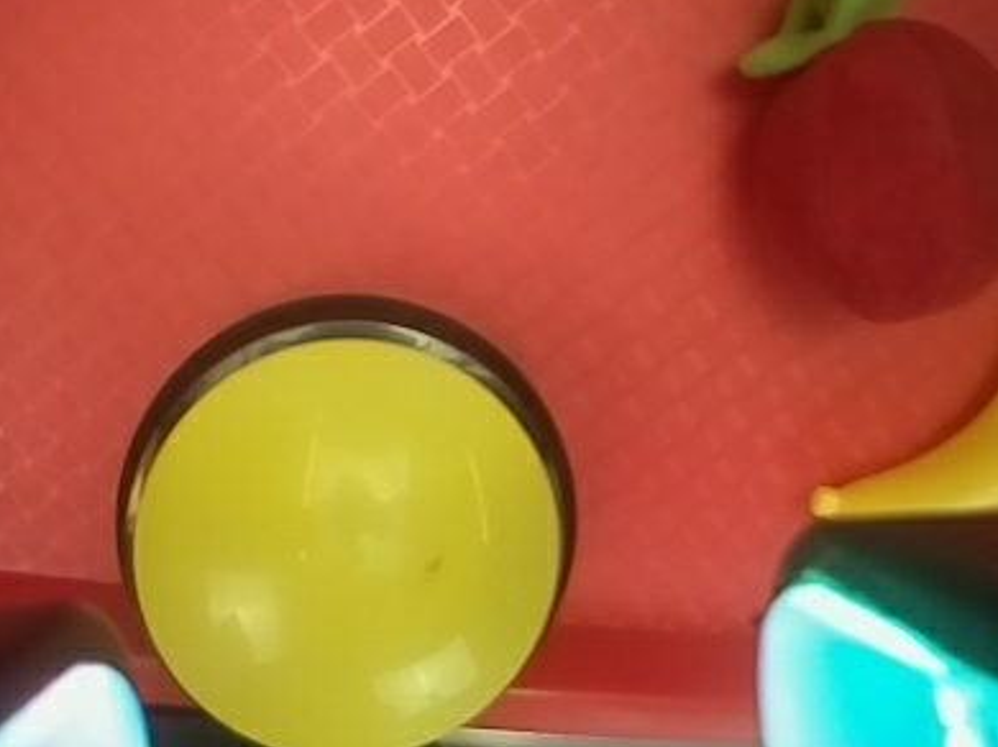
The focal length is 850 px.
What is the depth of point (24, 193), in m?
0.161
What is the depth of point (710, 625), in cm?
19.3
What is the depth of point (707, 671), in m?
0.186
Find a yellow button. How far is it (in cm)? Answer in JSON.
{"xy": [349, 520], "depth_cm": 13.6}
